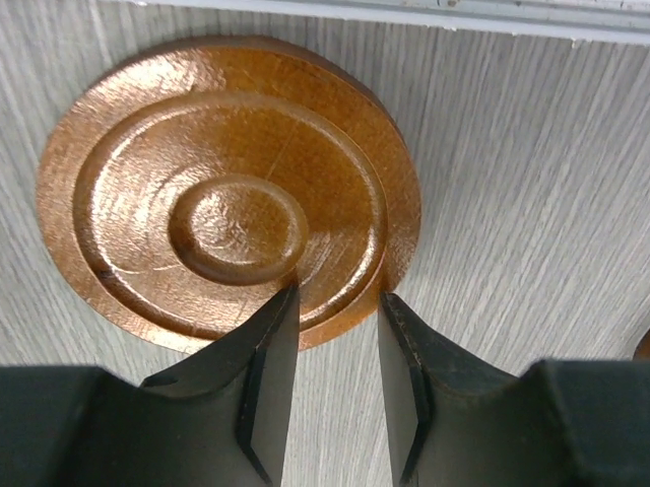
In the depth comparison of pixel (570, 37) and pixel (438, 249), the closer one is pixel (570, 37).
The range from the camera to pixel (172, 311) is 14.8 cm.
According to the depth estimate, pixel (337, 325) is 15.8 cm from the camera.
